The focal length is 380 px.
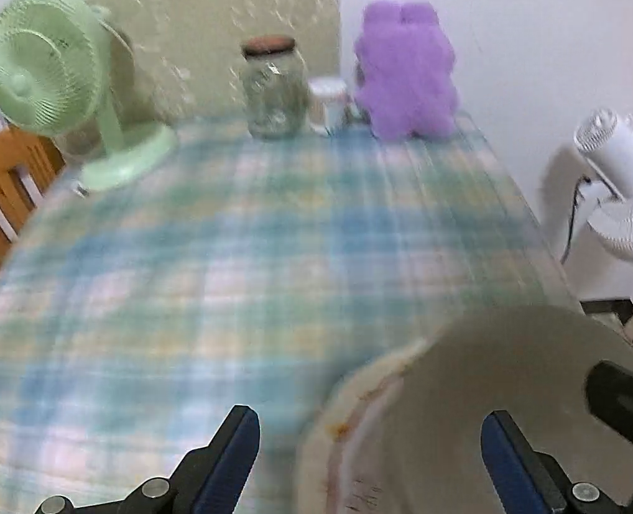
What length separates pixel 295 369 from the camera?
0.28 m

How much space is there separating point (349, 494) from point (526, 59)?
2.224 ft

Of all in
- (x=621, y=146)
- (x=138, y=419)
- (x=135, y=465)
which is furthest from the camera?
(x=621, y=146)

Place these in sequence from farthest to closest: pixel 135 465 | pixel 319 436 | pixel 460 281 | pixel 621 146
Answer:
pixel 621 146 → pixel 460 281 → pixel 135 465 → pixel 319 436

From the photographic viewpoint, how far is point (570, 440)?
11.9 cm

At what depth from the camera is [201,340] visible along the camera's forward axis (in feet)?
1.01

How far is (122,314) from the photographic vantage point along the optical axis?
1.099 feet

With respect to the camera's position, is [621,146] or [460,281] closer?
[460,281]

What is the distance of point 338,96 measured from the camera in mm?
491

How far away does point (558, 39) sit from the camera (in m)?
0.48

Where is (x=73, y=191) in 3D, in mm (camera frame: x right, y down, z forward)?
(-384, -116, 511)

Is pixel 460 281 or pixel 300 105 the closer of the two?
pixel 460 281

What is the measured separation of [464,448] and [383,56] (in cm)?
48.5

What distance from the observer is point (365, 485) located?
180 mm

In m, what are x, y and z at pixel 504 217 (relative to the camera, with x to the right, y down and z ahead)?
(0.209, -0.050, 0.392)

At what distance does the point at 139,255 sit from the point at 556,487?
0.41m

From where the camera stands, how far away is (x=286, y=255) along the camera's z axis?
36.8cm

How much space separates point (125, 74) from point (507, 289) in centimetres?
65.5

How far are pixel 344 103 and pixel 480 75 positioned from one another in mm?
259

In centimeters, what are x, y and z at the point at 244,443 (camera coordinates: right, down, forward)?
(-2.2, 5.2, 9.8)

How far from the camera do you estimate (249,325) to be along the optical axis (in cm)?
31.7

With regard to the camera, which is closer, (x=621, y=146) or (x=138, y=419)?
(x=138, y=419)

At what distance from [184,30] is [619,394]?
65.9 cm
